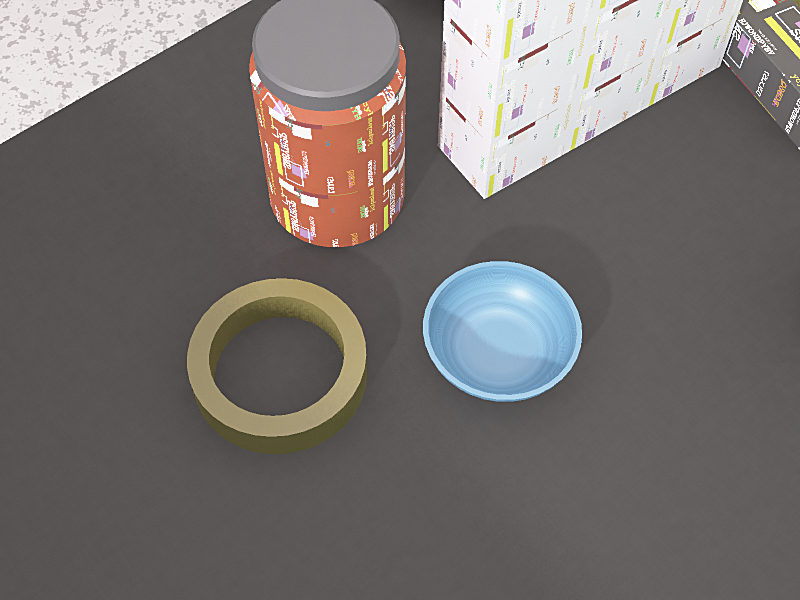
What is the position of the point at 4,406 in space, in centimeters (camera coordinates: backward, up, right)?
(-65.6, -6.1, -22.5)

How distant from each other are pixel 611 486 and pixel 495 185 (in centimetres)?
20.6

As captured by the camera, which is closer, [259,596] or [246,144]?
[259,596]

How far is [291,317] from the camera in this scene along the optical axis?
0.69 m

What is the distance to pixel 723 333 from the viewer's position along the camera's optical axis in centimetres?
68.2

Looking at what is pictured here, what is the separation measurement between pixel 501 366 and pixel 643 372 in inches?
3.26

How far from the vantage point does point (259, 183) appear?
737 millimetres

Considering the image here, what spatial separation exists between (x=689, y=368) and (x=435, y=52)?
28.4cm

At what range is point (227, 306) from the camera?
66.2 cm

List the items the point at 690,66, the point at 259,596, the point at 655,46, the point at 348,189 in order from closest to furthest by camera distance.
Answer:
the point at 259,596, the point at 348,189, the point at 655,46, the point at 690,66

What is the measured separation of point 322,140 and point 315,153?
13 millimetres

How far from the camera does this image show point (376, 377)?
2.186 feet

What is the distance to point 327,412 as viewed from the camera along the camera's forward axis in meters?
0.63

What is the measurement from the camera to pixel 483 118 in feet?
2.21

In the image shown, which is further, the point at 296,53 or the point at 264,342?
the point at 264,342

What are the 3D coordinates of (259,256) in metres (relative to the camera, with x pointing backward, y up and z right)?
(-0.709, 0.027, -0.087)

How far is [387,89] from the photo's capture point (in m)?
0.61
